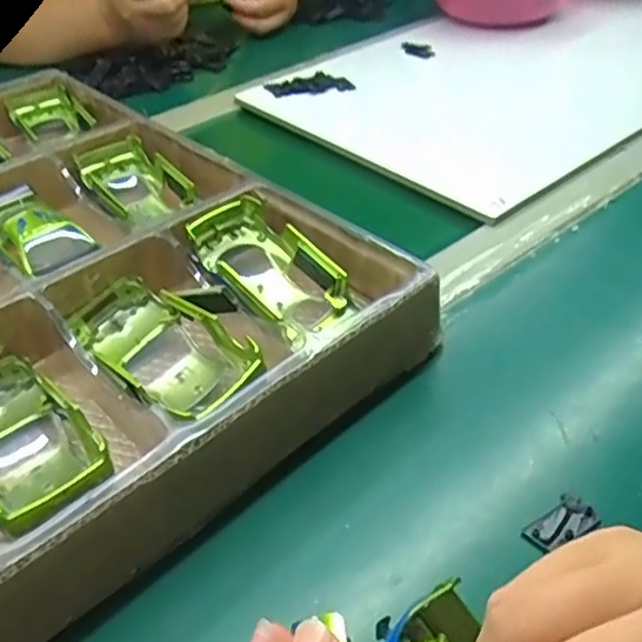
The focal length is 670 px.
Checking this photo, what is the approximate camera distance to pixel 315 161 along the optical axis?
22.92 inches

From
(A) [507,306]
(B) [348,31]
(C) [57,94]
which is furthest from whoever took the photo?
(B) [348,31]

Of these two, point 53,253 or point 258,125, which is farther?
point 258,125

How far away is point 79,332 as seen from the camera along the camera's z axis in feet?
1.266

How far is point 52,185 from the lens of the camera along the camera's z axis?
18.74 inches

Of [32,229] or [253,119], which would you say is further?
[253,119]

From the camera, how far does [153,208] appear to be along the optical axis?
1.632ft

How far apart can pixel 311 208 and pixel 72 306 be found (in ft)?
0.502

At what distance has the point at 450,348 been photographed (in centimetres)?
39.3

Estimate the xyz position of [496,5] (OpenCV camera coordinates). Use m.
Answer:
(0.192, -0.345, 0.734)

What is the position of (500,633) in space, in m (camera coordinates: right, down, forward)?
(0.037, 0.065, 0.139)

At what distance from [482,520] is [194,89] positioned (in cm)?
56.0

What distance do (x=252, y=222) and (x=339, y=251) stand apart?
0.061 metres

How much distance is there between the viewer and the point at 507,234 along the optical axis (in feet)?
1.563

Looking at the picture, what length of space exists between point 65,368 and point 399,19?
2.681 ft

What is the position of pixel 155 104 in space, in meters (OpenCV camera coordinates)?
(-0.168, -0.220, 0.681)

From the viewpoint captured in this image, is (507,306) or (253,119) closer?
(507,306)

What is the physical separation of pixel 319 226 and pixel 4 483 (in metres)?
0.223

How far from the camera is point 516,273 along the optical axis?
0.434 metres

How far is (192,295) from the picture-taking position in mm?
369

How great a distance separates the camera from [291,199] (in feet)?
1.407

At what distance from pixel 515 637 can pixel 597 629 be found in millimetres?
16

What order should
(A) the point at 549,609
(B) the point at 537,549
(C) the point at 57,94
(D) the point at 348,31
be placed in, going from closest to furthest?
(A) the point at 549,609, (B) the point at 537,549, (C) the point at 57,94, (D) the point at 348,31
